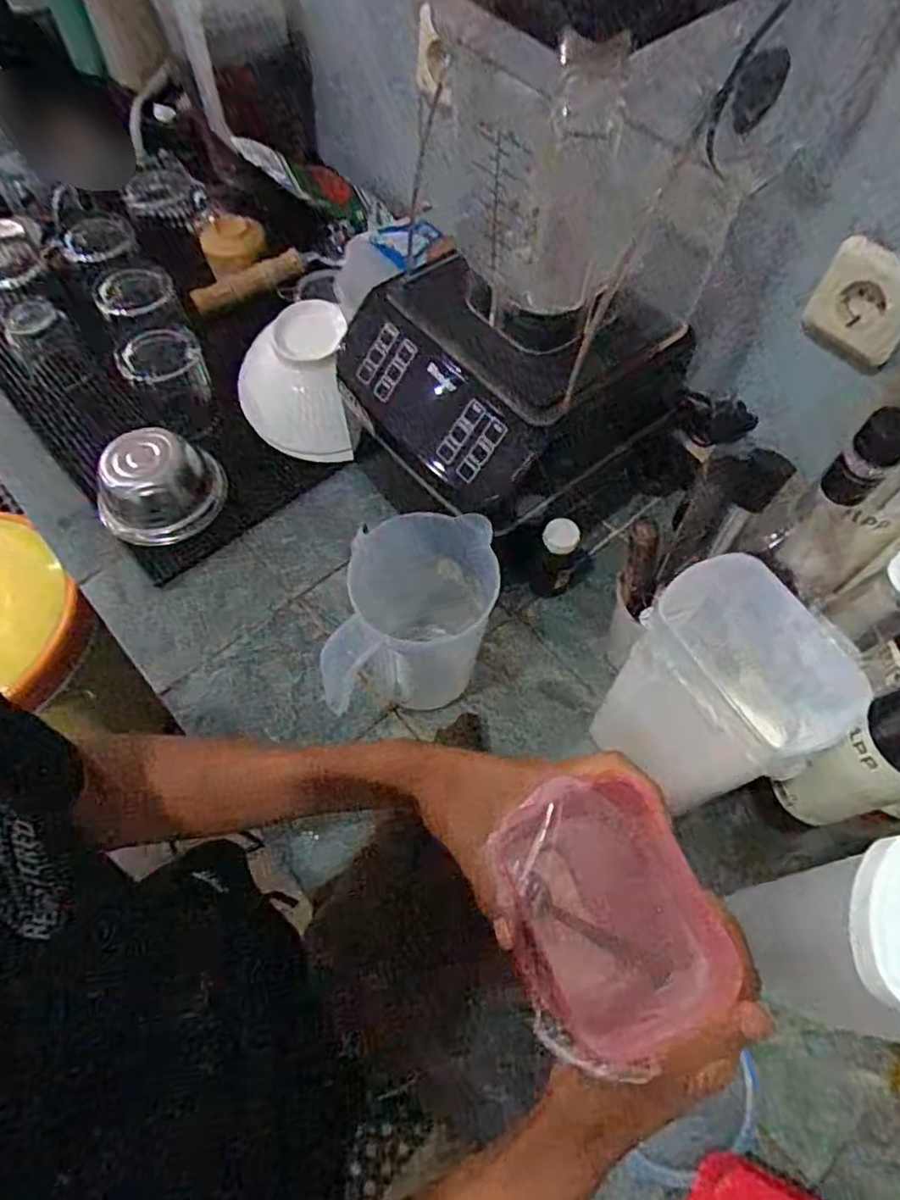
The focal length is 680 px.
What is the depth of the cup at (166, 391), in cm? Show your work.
Endpoints: (141, 333), (211, 434)
Physical size ≈ 13.2 cm
Size in the image = √((211 − 141)² + (434 − 333)²) = 123 px
Distance = focal length × physical size / size in the image = 680 × 13.2 / 123 = 73.0 cm
